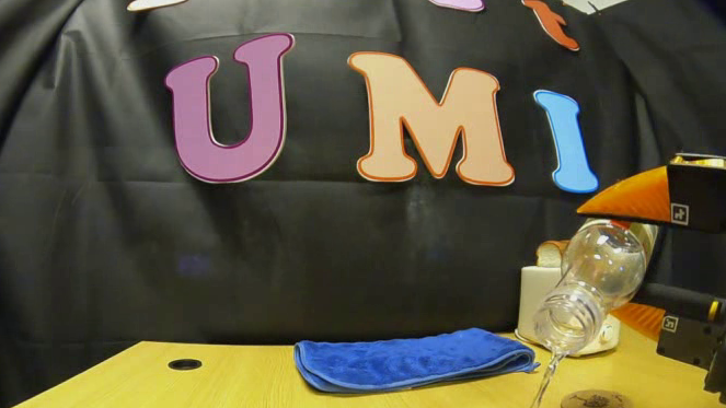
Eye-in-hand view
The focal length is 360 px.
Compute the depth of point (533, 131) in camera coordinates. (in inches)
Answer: 29.8 inches or so.
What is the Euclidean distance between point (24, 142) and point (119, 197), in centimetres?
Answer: Close to 26.4 centimetres.
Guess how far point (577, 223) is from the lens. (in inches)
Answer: Roughly 28.7 inches from the viewpoint.
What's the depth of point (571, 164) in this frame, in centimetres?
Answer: Point (571, 164) sits about 75.4 centimetres away.
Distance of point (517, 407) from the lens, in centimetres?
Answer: That's 29.5 centimetres.
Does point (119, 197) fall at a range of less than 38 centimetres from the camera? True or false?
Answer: False
